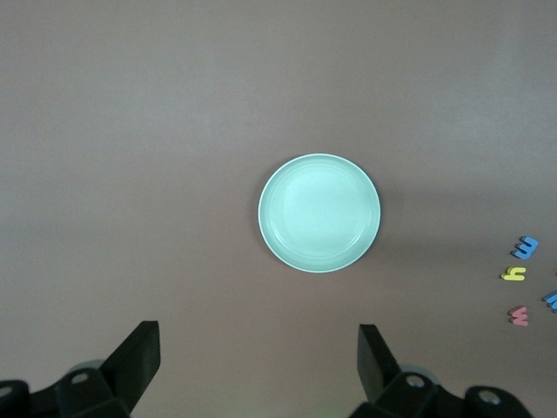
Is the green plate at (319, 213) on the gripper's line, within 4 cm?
nope
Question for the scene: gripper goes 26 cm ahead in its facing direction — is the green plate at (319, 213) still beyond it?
yep
